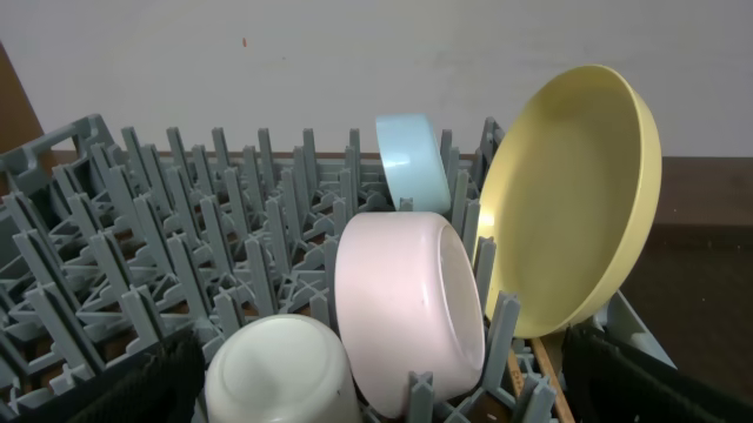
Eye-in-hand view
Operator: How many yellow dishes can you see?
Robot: There is one yellow dish.
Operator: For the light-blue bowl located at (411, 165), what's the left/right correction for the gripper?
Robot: Right: 27 mm.
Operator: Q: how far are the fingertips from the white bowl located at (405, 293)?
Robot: Around 81 mm.
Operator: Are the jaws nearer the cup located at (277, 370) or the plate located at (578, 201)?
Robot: The cup.
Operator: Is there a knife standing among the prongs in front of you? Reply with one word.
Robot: No
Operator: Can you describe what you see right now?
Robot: A grey dish rack with rows of upright prongs holds several pieces of pastel-coloured dishware on its right side, in front of a plain pale wall.
